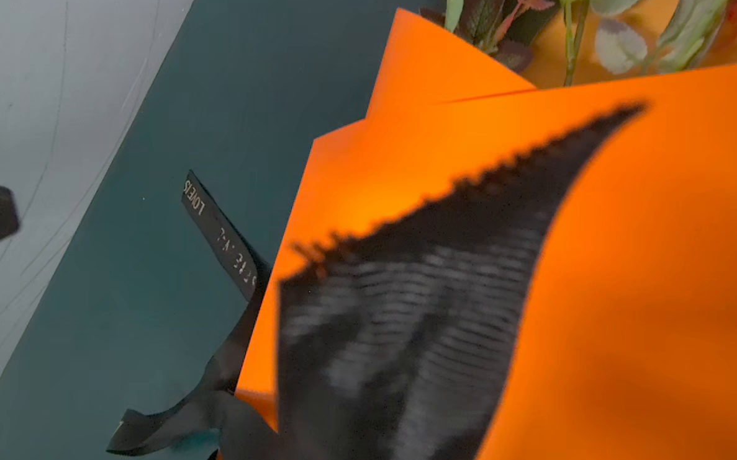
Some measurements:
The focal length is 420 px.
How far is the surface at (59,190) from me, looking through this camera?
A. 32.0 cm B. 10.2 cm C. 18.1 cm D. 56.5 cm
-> D
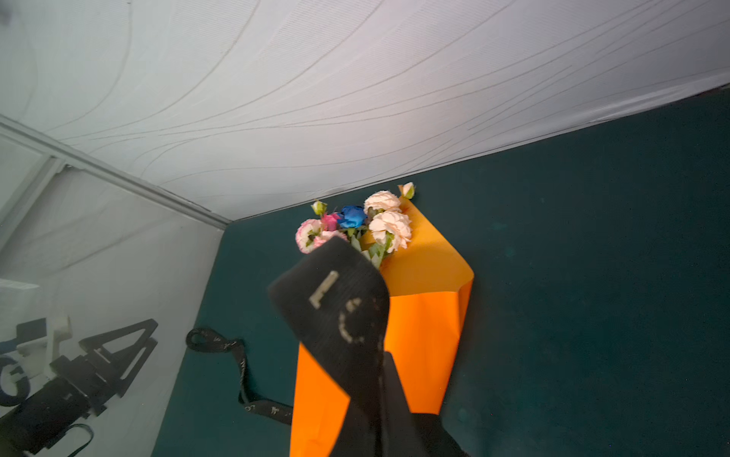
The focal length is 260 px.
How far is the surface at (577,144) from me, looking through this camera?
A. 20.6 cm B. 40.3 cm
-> B
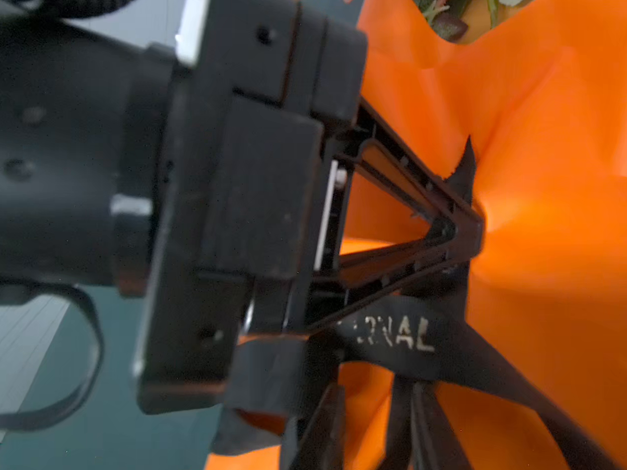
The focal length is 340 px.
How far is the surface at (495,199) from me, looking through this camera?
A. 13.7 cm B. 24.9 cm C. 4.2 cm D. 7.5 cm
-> A
